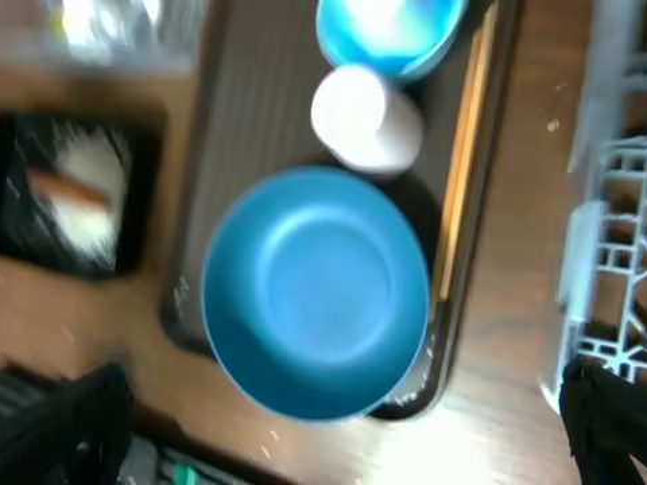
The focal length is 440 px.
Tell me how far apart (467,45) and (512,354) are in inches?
9.90

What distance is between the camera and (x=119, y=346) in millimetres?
495

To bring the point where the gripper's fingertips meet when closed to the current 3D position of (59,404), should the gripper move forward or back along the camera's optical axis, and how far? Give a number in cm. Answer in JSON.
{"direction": "back", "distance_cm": 2.0}

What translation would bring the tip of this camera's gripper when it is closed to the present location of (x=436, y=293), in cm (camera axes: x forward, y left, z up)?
(25.7, -8.9, -0.6)

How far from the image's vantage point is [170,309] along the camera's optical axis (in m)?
0.468

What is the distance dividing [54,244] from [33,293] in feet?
0.244

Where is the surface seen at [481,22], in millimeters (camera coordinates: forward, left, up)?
(349, -129, 179)

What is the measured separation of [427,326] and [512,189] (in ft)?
0.420

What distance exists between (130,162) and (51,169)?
157 millimetres

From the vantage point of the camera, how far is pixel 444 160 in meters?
0.357

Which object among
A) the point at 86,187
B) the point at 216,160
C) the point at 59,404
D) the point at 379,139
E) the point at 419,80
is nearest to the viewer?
the point at 59,404

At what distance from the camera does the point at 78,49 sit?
0.467m

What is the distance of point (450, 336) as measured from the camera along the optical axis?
344 millimetres

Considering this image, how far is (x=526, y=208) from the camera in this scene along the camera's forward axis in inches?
13.00

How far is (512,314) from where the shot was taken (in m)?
0.330

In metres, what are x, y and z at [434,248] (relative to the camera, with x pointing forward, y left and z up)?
(0.356, -0.092, -0.005)

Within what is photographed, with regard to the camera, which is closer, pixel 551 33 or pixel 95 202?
pixel 551 33

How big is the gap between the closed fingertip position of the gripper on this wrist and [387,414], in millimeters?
294

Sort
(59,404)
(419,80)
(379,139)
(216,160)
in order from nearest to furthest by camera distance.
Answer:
(59,404) < (379,139) < (419,80) < (216,160)

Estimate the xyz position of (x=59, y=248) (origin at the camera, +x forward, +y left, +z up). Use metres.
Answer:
(0.538, 0.319, -0.007)

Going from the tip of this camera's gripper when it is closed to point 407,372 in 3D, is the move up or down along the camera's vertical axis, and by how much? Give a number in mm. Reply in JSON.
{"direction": "down", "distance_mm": 63}

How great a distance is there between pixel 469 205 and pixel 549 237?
6.3 centimetres

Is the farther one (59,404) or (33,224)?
(33,224)

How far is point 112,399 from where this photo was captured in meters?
0.089

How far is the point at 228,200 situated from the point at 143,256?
0.126m

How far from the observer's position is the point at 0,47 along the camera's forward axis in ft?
1.614
